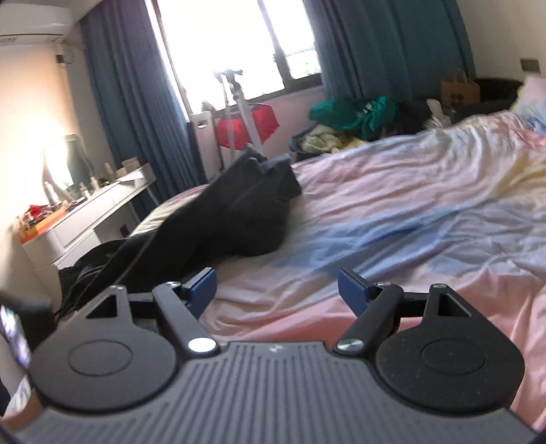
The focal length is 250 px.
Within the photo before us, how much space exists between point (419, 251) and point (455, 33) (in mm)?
2115

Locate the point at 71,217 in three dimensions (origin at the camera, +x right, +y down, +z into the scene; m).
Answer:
(-1.151, 0.035, 1.059)

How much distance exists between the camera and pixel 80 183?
1.530 m

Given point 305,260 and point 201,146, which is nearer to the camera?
point 305,260

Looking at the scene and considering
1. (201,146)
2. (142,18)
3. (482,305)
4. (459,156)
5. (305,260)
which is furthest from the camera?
(142,18)

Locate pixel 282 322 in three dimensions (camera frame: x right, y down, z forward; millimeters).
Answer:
(4, 113, 241)

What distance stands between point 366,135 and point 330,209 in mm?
1065

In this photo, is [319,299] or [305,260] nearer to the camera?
[319,299]

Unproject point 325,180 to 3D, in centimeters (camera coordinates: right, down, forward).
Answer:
(11.5, -7.7, 61.4)

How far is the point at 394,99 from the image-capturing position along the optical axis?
155.7cm

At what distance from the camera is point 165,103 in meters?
1.770

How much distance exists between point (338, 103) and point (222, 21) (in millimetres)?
1228

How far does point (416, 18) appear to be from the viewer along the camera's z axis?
4.146ft

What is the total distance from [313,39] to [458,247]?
1754mm

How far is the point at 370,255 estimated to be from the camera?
311mm

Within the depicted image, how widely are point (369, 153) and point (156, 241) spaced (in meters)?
0.561

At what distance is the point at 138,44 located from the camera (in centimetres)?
152.8

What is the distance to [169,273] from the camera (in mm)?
372

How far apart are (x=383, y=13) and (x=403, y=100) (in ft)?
2.300

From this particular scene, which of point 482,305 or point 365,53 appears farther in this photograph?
point 365,53

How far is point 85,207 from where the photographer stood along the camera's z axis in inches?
46.46

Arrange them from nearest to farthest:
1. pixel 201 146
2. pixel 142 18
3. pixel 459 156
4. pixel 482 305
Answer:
pixel 482 305
pixel 459 156
pixel 201 146
pixel 142 18

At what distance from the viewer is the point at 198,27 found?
1658 mm
